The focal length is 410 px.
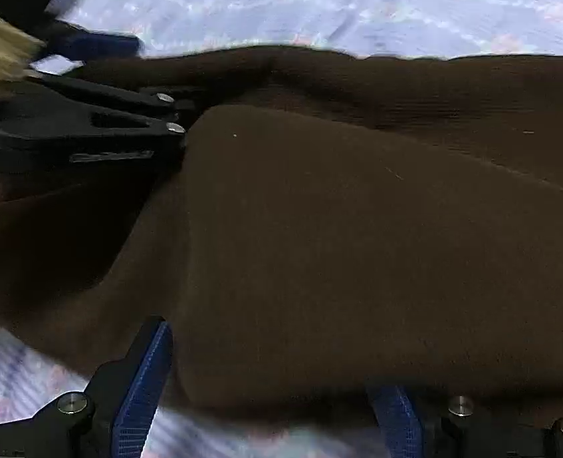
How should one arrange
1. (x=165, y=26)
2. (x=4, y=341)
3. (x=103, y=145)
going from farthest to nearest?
(x=165, y=26) > (x=4, y=341) > (x=103, y=145)

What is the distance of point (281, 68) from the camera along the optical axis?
0.666 feet

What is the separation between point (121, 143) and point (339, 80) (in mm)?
108

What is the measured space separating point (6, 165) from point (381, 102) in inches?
6.50

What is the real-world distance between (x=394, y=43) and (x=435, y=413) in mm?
233

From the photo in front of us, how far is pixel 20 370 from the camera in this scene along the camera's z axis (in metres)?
0.211

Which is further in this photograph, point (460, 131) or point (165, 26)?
point (165, 26)

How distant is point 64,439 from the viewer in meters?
0.064

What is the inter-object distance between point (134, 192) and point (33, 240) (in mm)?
59

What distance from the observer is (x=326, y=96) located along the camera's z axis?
0.197m

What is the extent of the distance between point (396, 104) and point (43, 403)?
254 mm

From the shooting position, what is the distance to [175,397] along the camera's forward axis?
17.4 cm

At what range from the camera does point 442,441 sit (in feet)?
0.242

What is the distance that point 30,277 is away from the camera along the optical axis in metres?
0.181

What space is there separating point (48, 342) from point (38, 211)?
69mm

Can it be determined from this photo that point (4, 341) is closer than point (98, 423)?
No

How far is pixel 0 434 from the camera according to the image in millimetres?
65

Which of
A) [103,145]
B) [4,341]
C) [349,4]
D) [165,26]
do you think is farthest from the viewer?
[165,26]

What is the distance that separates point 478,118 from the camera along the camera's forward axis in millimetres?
177

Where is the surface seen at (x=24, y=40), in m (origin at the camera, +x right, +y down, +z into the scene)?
(-0.083, -0.061, 0.104)

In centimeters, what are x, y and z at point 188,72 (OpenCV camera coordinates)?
(-4.9, -8.2, 20.2)

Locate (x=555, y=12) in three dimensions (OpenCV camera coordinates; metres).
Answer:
(0.208, -0.159, 0.225)

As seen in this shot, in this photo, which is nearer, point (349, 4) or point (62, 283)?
point (62, 283)
